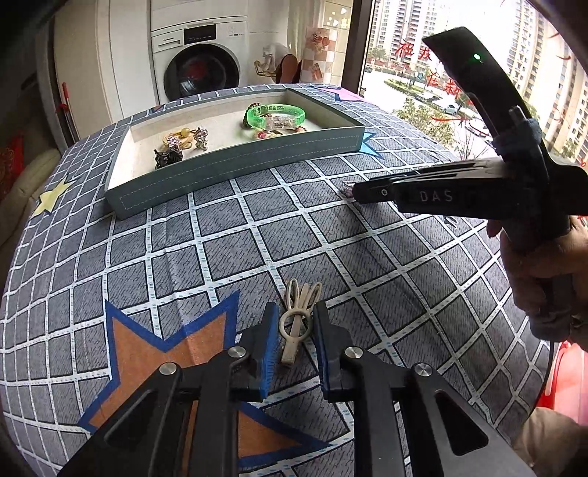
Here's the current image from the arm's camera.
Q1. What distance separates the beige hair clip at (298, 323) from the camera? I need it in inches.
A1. Around 4.9 in.

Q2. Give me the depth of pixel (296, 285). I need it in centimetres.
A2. Around 14.1 cm.

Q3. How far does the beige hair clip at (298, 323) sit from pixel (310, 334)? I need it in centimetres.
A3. Around 1.0 cm.

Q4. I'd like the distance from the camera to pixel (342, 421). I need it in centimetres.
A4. Around 9.4 cm.

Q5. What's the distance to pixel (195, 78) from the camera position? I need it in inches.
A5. Around 37.0 in.

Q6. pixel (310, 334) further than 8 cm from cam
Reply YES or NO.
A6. YES.

